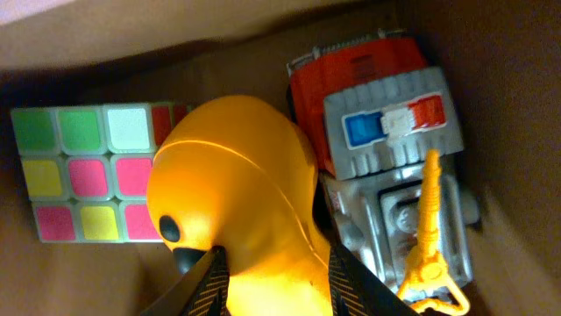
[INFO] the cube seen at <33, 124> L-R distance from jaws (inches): 3.8 left
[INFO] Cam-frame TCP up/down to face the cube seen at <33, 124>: up
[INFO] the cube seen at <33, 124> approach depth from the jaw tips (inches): 1.3
